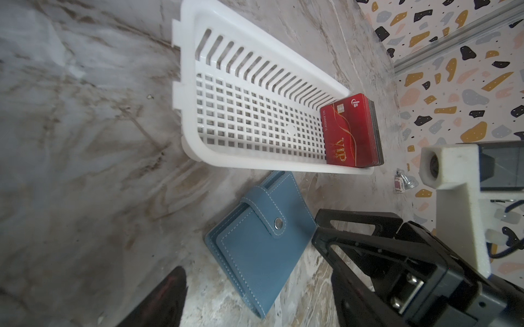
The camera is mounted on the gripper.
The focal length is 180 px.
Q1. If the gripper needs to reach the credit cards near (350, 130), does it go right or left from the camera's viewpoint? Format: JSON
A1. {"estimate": "right"}

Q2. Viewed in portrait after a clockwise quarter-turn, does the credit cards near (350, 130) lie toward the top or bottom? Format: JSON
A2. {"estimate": "bottom"}

